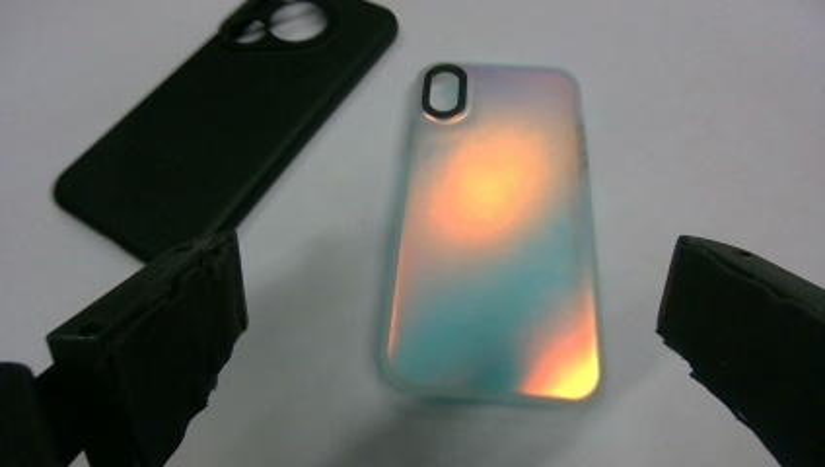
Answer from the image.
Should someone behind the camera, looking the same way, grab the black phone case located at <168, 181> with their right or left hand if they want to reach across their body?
Right.

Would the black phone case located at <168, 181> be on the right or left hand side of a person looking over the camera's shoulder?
Left.

